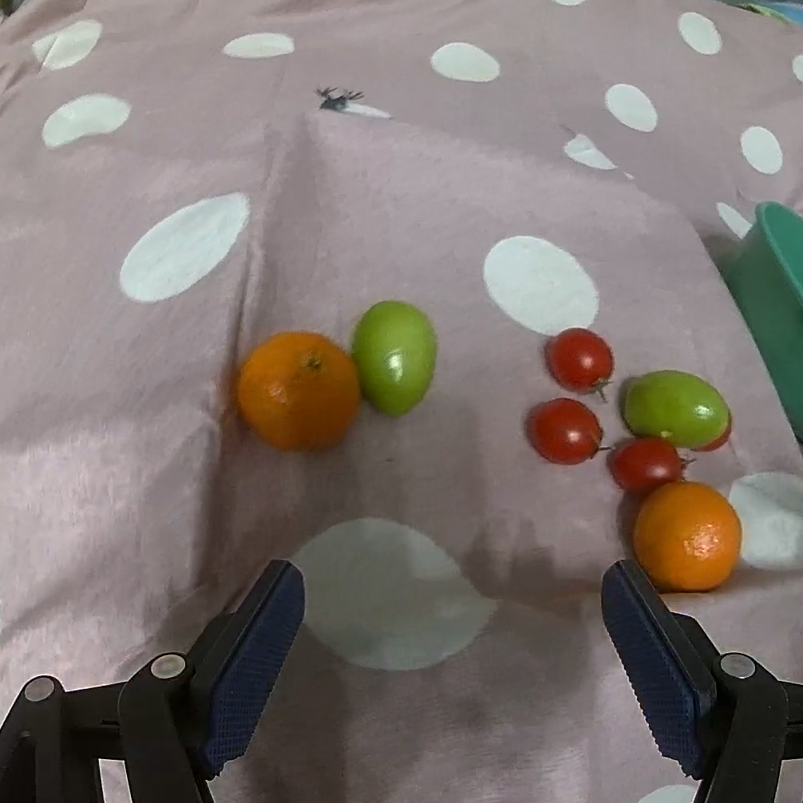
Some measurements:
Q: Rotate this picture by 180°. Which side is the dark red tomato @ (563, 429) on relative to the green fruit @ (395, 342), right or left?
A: left
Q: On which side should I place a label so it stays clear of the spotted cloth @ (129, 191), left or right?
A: right
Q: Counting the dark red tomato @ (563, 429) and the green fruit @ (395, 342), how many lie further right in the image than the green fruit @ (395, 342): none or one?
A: one
